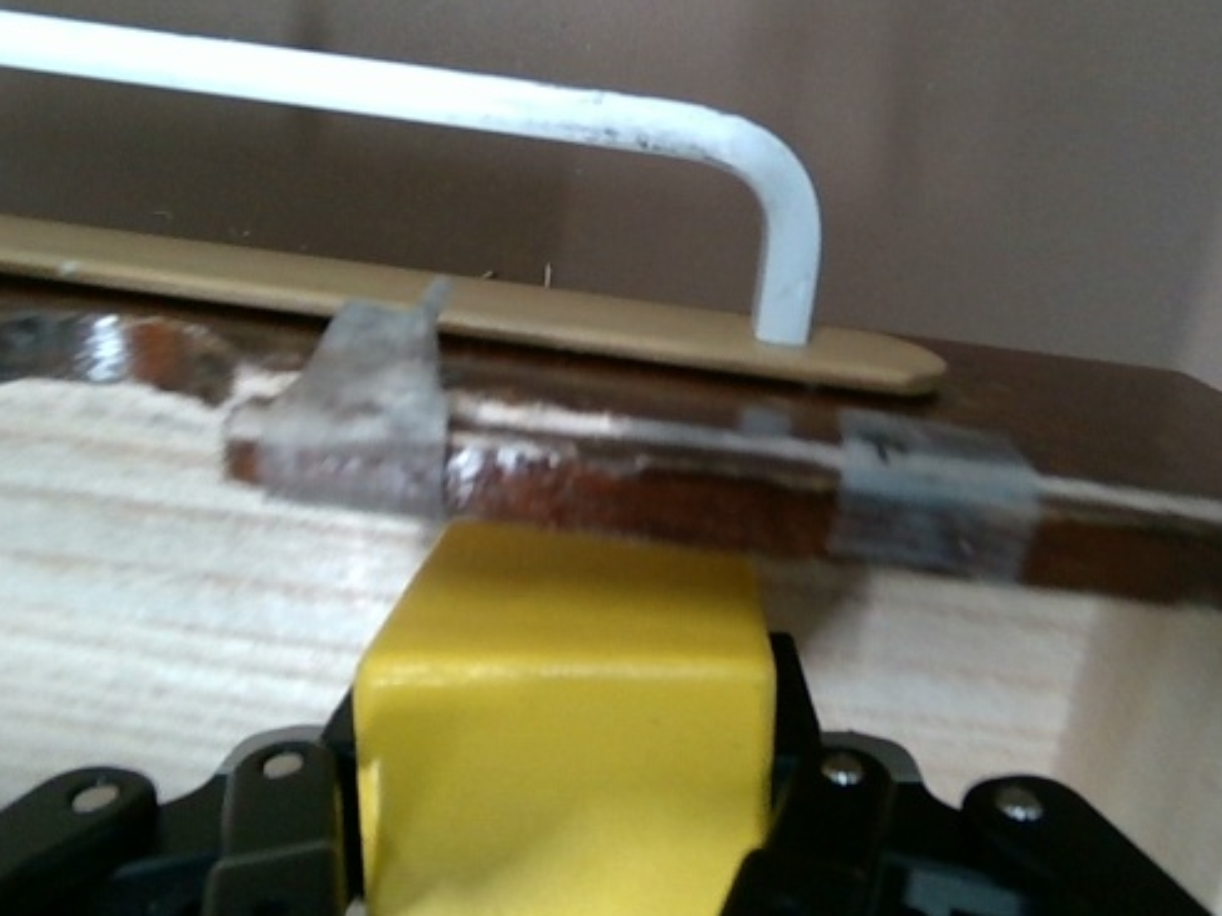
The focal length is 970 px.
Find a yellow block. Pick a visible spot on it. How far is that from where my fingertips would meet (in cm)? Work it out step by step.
Where the fingertips would meet: pixel (595, 685), depth ≈ 16.4 cm
Yellow block: pixel (566, 690), depth ≈ 11.9 cm
Forward = object depth - fingertip depth = 11.9 - 16.4 = -4.5 cm
Right of the fingertips ≈ -0.1 cm
Down from the fingertips ≈ -1.6 cm
Straight-line distance = √(forward² + right² + down²) = √((-4.5)² + (-0.1)² + (-1.6)²) = 4.8 cm
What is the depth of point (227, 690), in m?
0.20
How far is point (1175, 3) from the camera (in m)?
0.26
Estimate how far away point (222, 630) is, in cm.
19.4
